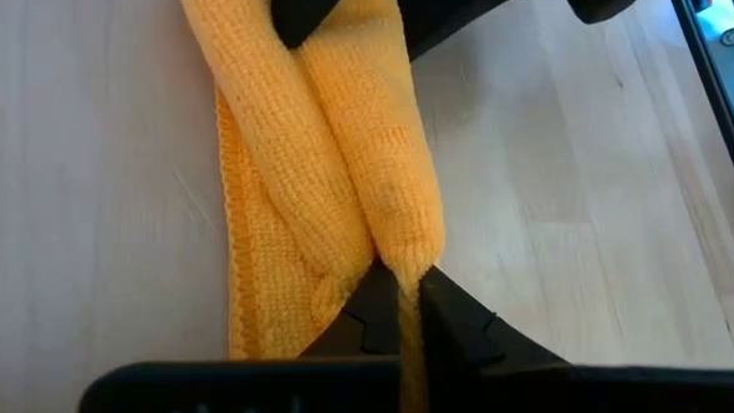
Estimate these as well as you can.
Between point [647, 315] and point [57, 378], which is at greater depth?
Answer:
point [647, 315]
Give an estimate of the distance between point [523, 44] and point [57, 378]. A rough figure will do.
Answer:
21 cm
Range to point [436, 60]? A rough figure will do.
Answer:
16 cm
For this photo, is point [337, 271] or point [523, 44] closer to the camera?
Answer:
point [337, 271]
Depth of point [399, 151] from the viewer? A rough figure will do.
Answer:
10 cm
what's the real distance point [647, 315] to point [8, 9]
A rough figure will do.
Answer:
25 cm
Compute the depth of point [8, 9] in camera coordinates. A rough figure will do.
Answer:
10 cm
